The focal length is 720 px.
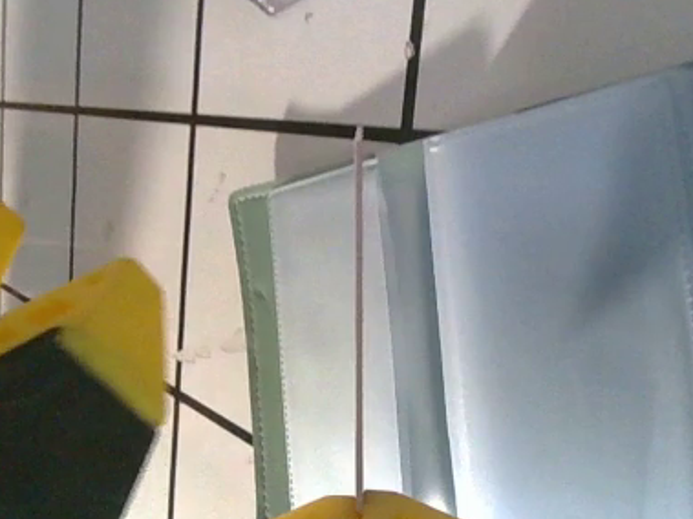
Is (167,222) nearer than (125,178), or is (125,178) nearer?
(167,222)

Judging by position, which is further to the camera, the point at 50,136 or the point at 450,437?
the point at 50,136

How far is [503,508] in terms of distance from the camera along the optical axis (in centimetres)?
15.1

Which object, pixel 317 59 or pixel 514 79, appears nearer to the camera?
pixel 514 79

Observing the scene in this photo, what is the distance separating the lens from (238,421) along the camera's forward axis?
23.8 cm

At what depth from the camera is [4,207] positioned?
0.25 m

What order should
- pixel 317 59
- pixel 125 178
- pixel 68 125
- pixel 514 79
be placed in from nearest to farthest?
pixel 514 79 → pixel 317 59 → pixel 125 178 → pixel 68 125

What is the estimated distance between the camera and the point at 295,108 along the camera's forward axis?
0.690 feet

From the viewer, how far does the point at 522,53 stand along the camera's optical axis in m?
0.15

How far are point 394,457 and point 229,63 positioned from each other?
5.34 inches

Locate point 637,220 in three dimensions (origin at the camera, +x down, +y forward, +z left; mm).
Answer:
(-7, 128, -51)

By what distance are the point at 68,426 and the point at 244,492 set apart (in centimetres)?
10.2

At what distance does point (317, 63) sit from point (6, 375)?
4.56 inches

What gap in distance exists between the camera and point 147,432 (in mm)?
161

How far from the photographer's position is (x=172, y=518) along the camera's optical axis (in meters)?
0.27

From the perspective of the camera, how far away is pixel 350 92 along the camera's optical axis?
19.3 centimetres

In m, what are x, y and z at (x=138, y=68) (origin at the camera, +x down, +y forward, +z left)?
(-0.074, 0.279, 0.081)

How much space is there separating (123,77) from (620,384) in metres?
0.23

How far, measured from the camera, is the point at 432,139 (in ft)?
0.56

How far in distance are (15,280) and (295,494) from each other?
0.25 metres

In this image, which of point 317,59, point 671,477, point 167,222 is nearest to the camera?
point 671,477

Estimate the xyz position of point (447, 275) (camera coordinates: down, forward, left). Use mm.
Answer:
(3, 161, -22)

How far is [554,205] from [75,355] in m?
0.10
